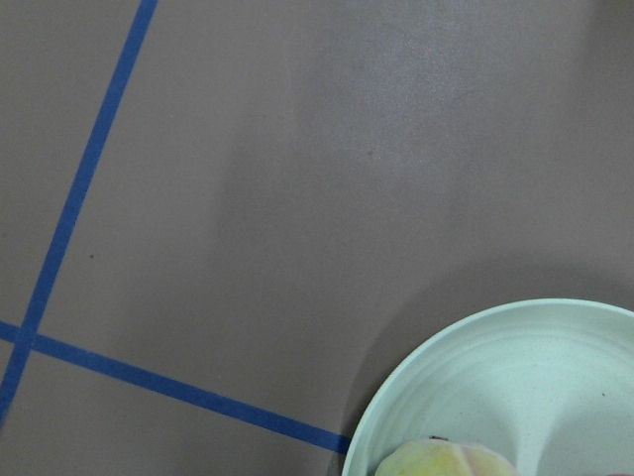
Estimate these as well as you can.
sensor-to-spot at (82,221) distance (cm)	27
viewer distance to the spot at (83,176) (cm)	27
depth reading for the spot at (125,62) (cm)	28
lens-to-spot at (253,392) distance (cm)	26
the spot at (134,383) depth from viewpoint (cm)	26
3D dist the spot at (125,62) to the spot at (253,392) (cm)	21
